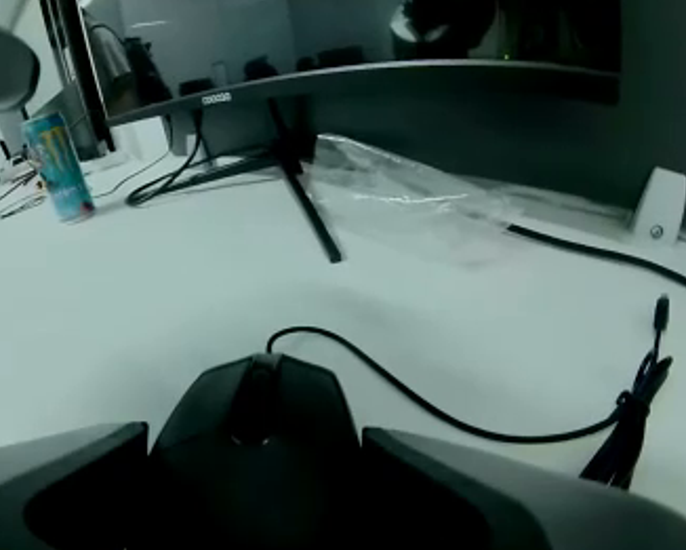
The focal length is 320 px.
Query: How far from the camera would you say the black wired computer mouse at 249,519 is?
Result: Approx. 3.0 inches
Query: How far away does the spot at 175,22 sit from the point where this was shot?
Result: Approx. 9.4 inches
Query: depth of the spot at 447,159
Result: Approx. 12.3 inches
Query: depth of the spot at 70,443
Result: Approx. 2.4 inches
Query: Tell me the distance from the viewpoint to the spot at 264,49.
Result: Approx. 8.6 inches
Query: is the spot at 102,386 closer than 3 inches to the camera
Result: No
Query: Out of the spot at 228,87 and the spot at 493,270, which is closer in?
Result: The spot at 493,270
